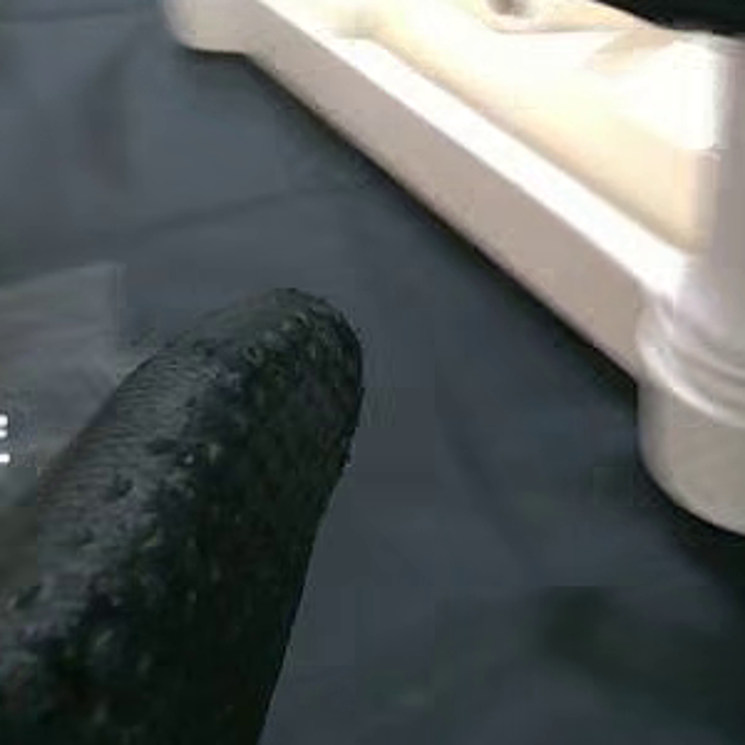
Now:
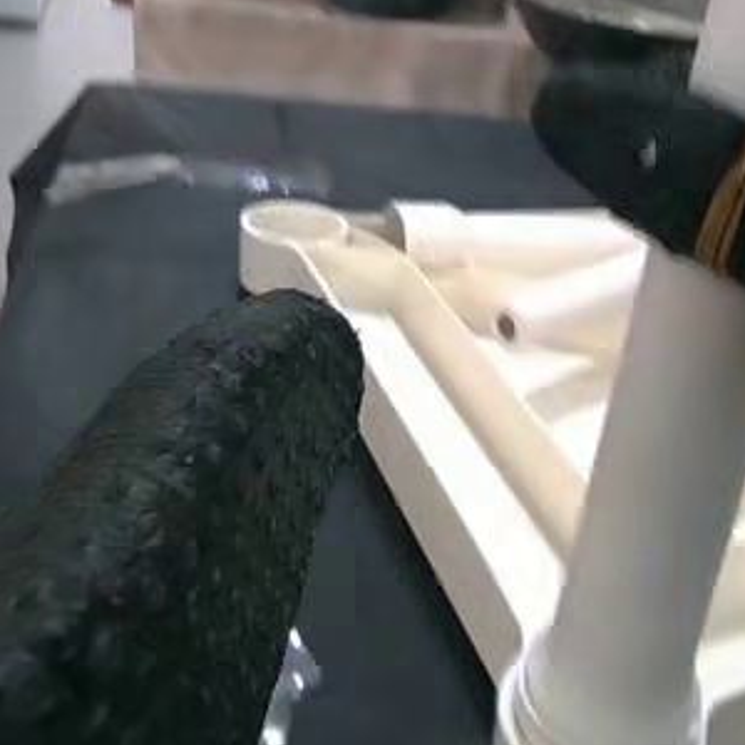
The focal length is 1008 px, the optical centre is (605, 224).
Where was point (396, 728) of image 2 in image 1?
[458, 406]
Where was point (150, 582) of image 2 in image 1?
on the gripper
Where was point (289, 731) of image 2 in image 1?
hidden
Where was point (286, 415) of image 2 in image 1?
on the gripper
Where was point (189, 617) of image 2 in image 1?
on the gripper
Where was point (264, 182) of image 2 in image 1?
out of view
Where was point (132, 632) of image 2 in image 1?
on the gripper
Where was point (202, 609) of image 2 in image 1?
on the gripper
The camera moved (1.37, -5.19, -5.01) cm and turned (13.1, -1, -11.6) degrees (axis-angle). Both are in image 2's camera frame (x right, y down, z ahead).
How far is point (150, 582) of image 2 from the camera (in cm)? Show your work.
Same point in image 1: it moves with the camera, so can't triangulate
Depth ≈ 6.0 cm
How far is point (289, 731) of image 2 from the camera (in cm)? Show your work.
Same point in image 1: hidden, so can't triangulate
Depth ≈ 28.2 cm
